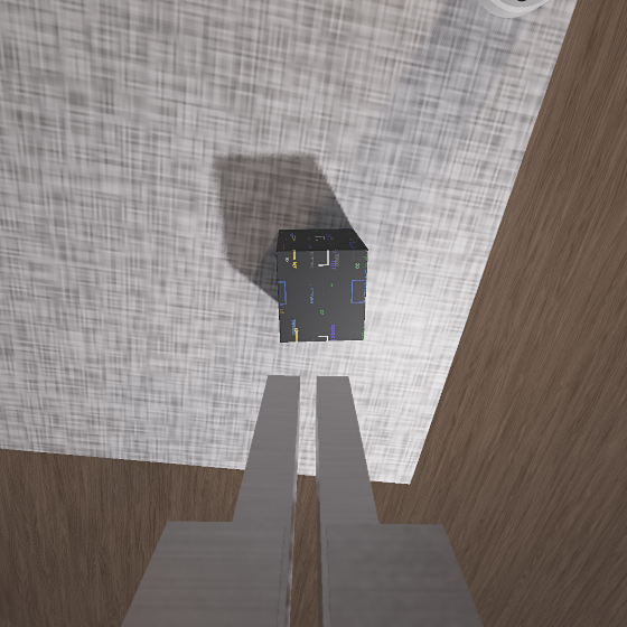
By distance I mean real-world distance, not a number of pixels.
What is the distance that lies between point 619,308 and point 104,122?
1.518 meters

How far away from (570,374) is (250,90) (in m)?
1.451

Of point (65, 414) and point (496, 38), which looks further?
point (65, 414)

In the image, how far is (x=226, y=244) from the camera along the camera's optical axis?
0.451m

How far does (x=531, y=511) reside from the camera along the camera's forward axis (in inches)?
64.64

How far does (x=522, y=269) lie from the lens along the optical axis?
121.4 cm

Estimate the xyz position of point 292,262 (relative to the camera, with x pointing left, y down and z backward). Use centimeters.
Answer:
(1.9, -4.7, -36.2)

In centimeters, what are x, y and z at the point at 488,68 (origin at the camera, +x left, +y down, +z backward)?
(-17.7, -24.7, -39.5)

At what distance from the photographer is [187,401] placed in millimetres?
532

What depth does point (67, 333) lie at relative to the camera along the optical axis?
484 millimetres

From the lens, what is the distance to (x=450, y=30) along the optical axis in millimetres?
381

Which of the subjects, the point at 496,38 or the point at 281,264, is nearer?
the point at 281,264

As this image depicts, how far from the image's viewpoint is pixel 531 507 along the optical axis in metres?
1.634

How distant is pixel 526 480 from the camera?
1572mm

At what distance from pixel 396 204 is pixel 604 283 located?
1.158m

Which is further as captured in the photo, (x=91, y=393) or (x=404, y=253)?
(x=91, y=393)

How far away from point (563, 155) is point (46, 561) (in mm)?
2373

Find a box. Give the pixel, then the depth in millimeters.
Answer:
(321,284), 372 millimeters
